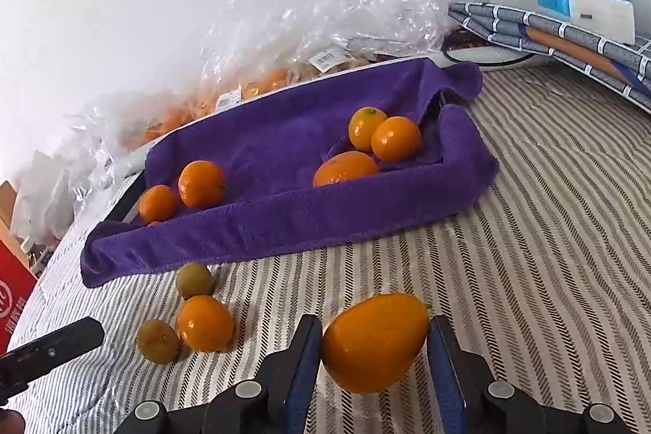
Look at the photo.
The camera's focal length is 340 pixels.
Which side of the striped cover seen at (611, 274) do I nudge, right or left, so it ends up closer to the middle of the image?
Right
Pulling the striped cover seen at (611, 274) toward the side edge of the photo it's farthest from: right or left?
Left
